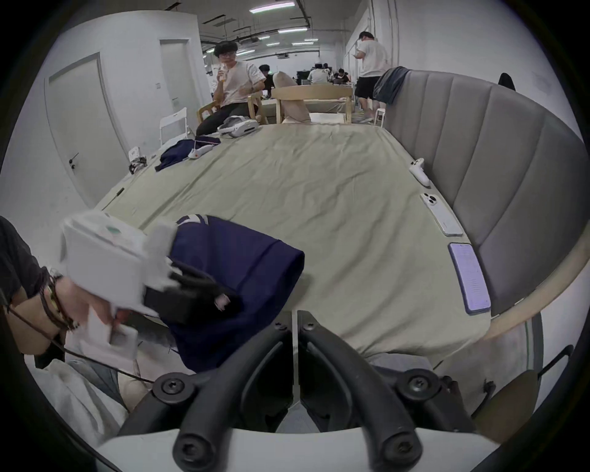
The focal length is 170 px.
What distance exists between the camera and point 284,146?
0.668m

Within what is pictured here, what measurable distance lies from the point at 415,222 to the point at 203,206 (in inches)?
21.80

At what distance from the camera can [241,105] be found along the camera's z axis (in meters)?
1.174

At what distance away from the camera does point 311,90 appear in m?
0.775

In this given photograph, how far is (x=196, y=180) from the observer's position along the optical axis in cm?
55.9

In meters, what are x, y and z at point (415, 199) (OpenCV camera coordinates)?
(0.331, -0.102, 0.398)

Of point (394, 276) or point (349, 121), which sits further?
point (349, 121)

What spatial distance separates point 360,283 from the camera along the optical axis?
27.3 centimetres

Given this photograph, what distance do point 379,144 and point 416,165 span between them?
0.256 m

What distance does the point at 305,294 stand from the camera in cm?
27.1

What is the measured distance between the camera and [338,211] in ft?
1.267

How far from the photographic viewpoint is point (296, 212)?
396 millimetres

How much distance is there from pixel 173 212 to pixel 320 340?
0.549m

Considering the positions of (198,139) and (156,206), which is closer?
(156,206)

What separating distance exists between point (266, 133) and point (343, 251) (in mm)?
814

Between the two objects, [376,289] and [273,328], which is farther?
[376,289]

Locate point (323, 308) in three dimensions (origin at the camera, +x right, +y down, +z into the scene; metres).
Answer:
(0.043, 0.111, 0.253)

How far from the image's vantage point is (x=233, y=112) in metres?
1.180

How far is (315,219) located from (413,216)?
243mm

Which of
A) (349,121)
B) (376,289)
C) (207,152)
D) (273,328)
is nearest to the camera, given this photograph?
(273,328)

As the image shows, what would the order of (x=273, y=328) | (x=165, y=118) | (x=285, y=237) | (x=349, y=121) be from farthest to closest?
(x=165, y=118) → (x=349, y=121) → (x=285, y=237) → (x=273, y=328)

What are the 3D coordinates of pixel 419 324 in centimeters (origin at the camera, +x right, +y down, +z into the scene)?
(20.0, 14.1, 21.0)

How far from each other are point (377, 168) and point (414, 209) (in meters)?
0.202
